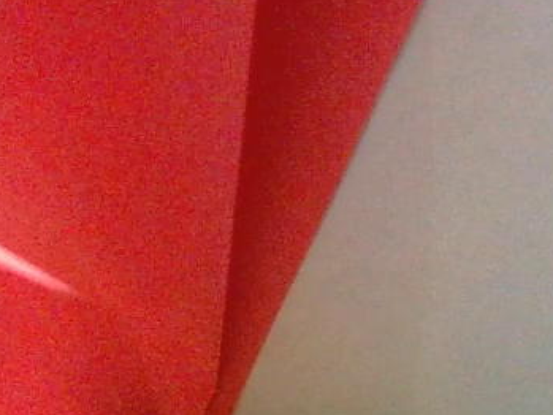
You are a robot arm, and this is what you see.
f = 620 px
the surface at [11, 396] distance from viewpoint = 0.09m
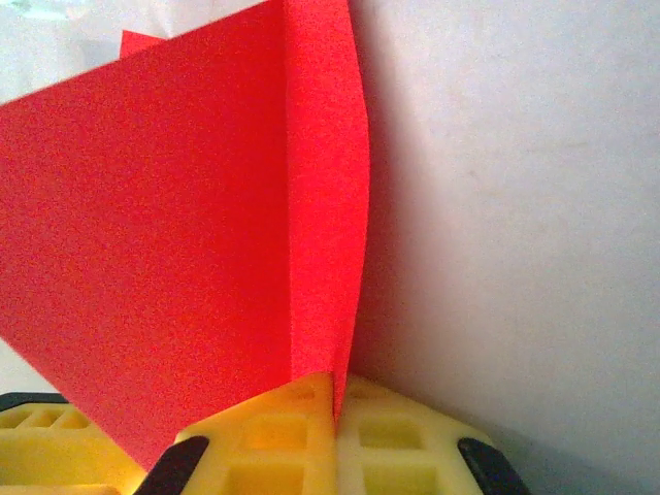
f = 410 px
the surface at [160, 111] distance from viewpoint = 0.09m
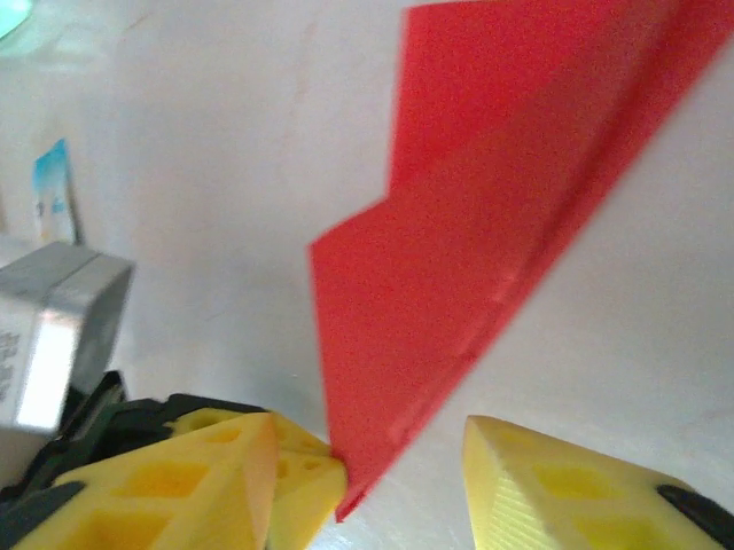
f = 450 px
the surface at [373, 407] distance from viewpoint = 0.17m
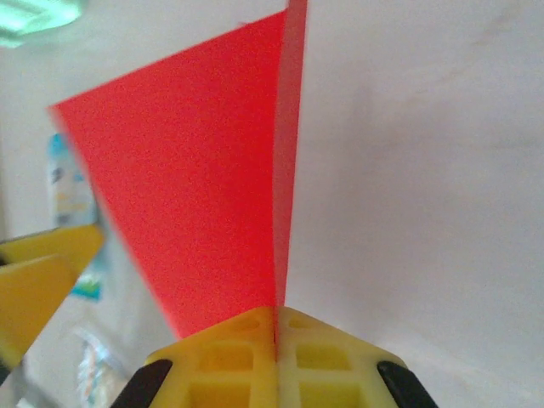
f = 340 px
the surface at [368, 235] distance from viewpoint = 0.18m
